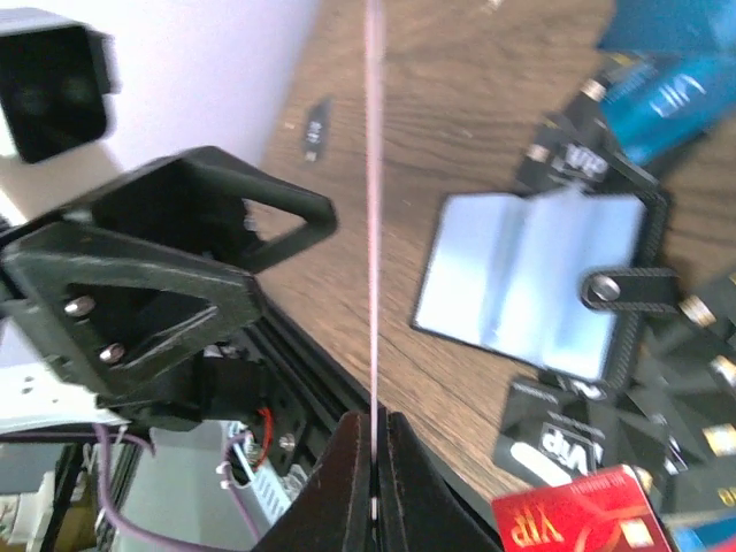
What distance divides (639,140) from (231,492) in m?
0.48

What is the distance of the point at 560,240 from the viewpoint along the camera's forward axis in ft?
0.82

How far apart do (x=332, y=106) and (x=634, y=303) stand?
0.41 metres

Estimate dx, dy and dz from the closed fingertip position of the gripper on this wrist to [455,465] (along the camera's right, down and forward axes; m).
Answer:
(0.056, 0.086, 0.189)

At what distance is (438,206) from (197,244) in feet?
0.63

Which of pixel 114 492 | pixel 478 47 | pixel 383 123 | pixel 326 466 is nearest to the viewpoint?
pixel 326 466

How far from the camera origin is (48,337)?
0.519 ft

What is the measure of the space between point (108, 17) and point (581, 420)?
675 millimetres

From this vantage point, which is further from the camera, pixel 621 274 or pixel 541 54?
pixel 541 54

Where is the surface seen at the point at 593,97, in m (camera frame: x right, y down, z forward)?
(0.137, -0.108, 0.267)

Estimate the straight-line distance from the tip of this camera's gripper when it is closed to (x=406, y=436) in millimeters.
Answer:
18

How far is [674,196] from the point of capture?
22.1 centimetres

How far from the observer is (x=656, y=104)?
23.7 cm

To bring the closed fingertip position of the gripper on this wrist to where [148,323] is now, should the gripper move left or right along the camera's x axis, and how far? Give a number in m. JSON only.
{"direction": "left", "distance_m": 0.087}

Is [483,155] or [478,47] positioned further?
[478,47]

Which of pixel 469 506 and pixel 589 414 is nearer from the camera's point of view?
pixel 589 414

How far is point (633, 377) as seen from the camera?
0.22 metres

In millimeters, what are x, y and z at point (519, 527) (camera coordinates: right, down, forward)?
(83, 137, 242)

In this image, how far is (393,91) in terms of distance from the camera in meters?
0.43

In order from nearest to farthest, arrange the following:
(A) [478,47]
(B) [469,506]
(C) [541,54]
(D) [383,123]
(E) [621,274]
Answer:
1. (E) [621,274]
2. (B) [469,506]
3. (C) [541,54]
4. (A) [478,47]
5. (D) [383,123]

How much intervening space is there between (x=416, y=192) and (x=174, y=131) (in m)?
0.44

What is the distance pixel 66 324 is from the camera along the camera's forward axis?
0.15 m

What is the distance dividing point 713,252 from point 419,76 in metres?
0.29

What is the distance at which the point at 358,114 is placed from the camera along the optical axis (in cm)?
47.3

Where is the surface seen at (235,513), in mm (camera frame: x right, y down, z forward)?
(-138, 252, 472)

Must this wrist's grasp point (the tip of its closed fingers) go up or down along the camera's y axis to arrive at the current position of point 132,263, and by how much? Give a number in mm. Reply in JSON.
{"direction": "up", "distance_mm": 38}

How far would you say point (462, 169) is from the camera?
0.34 m
